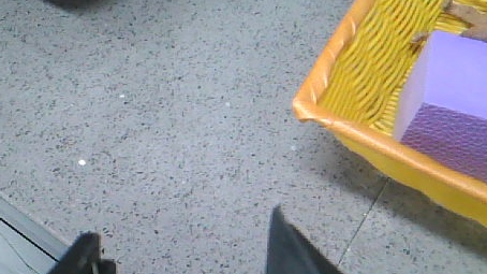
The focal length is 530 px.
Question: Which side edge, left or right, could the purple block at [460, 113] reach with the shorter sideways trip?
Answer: Right

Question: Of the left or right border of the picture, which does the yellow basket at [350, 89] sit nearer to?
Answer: Right

